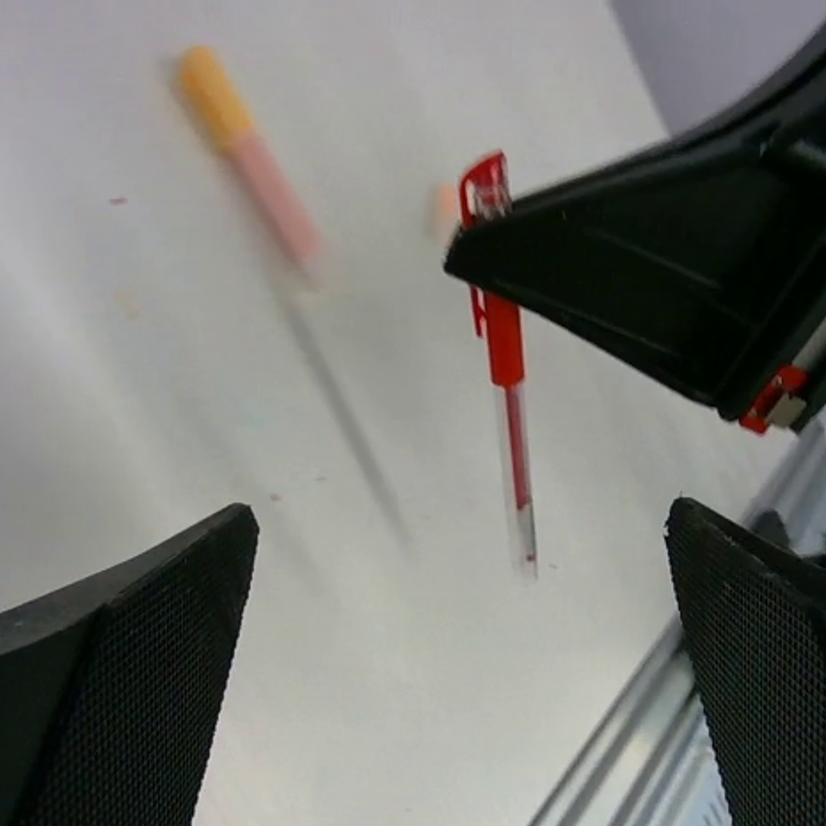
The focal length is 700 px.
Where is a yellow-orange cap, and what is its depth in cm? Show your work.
Position in the image: (208, 87)
Edge pixels: (188, 52), (237, 138)
Size in the image = sqrt((237 - 188)^2 + (138 - 52)^2) = 99 px
Physical size: about 4.1 cm
Depth = focal length * physical size / size in the image = 700 * 4.1 / 99 = 29.0 cm
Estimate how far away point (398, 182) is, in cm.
40.2
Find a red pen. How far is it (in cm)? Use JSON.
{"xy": [484, 187], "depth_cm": 18.0}
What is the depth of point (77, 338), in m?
0.260
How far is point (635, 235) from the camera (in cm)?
17.1
